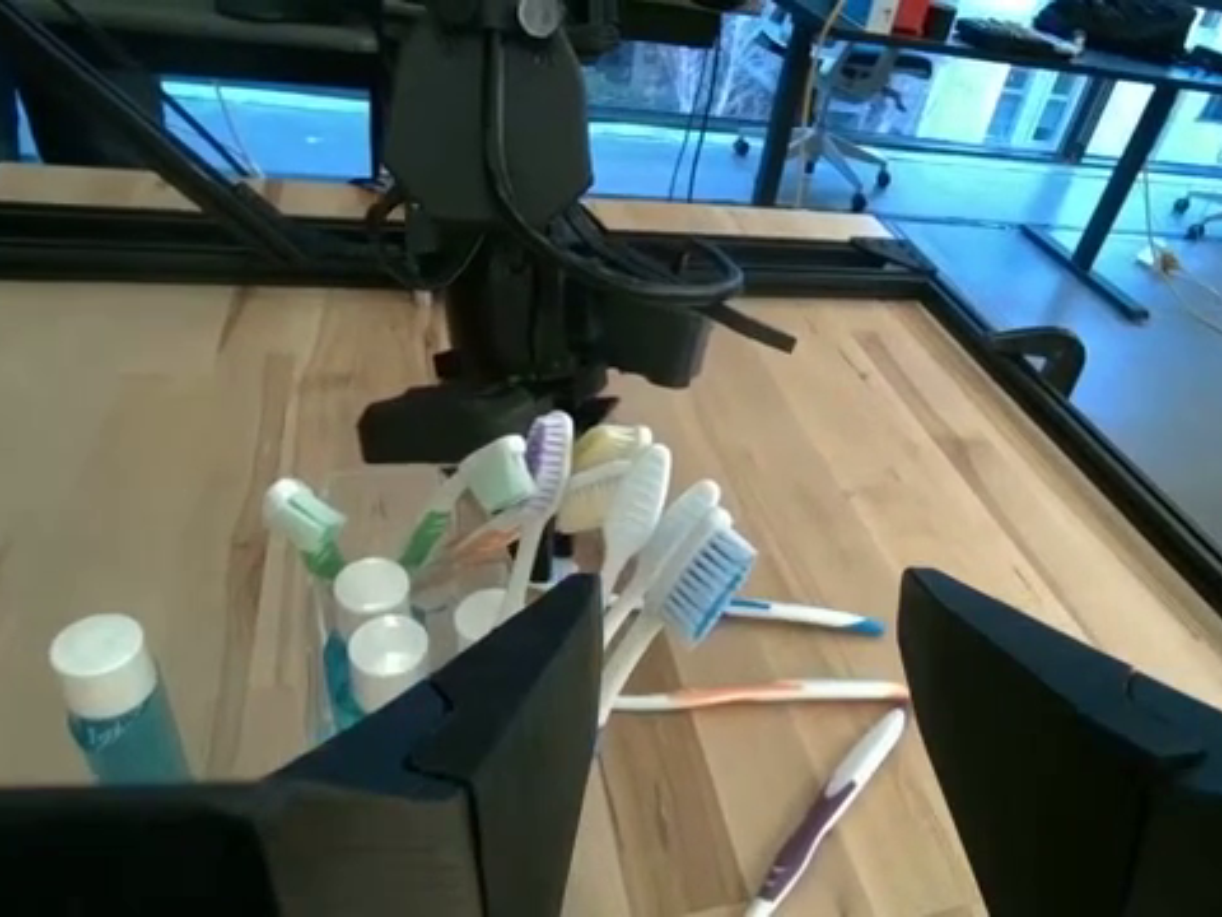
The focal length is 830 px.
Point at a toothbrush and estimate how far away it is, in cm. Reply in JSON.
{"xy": [808, 689], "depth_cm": 36.7}
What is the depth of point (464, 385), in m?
0.291
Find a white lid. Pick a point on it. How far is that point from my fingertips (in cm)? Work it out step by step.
Where the fingertips would meet: at (766, 598), depth ≈ 10.9 cm
White lid: at (100, 661), depth ≈ 22.4 cm
Ahead = object depth - fingertip depth = 22.4 - 10.9 = 11.5 cm
Right of the fingertips ≈ -17.2 cm
Down from the fingertips ≈ 3.7 cm
Distance = √(ahead² + right² + down²) = √(11.5² + (-17.2)² + 3.7²) = 21.0 cm
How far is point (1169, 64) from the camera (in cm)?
260.6
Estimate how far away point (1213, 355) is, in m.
2.844
